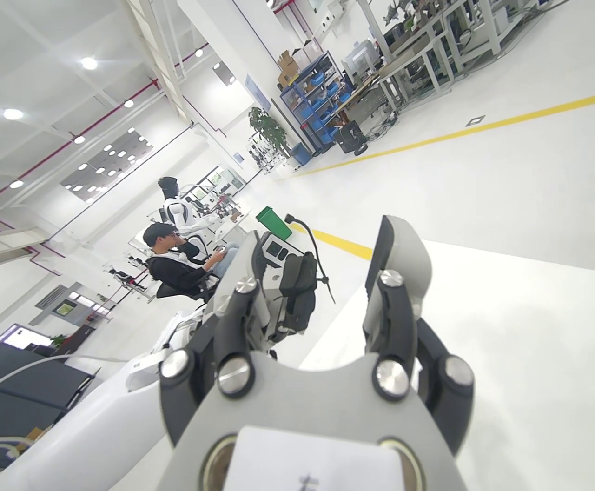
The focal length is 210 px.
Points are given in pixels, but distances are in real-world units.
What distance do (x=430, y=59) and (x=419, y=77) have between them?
0.423 m

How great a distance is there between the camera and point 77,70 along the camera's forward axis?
3.979 m

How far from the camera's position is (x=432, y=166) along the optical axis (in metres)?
1.894

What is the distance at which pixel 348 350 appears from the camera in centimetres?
39.2

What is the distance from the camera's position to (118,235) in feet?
18.243

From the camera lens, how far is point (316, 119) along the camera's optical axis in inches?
184.44

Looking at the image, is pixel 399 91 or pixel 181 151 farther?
pixel 181 151

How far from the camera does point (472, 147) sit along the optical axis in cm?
172.5

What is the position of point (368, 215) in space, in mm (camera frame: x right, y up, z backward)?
(516, 131, -2001)

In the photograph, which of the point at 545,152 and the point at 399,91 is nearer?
the point at 545,152

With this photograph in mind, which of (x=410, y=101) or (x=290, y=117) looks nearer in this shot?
(x=410, y=101)

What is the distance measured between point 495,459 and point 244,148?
7.227 m

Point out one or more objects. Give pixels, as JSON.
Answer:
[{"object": "tie", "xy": [317, 260]}]

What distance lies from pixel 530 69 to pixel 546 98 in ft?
2.355

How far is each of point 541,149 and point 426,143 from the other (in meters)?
1.077

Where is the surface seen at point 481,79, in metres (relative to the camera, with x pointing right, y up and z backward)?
(1.961, 1.769, -2.446)

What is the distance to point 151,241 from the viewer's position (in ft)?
5.637

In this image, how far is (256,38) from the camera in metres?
4.148
